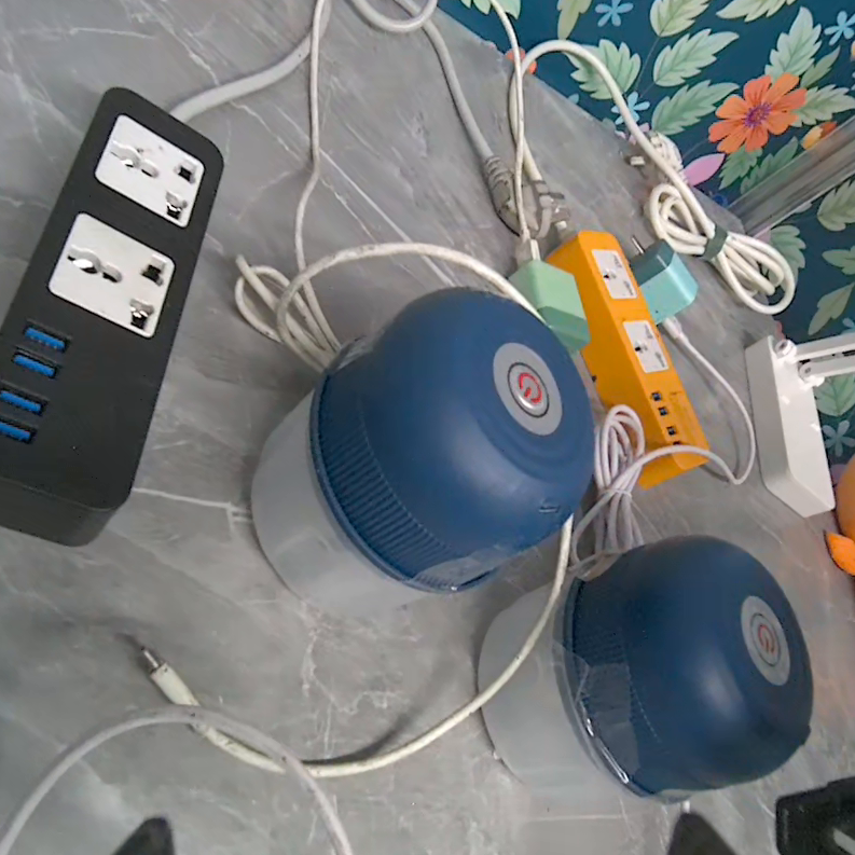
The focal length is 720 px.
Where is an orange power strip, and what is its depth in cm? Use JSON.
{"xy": [625, 358], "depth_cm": 44.8}
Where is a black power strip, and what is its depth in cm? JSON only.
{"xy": [43, 456], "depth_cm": 20.8}
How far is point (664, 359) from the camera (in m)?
0.471
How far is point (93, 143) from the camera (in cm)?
25.9
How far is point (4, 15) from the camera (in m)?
0.291
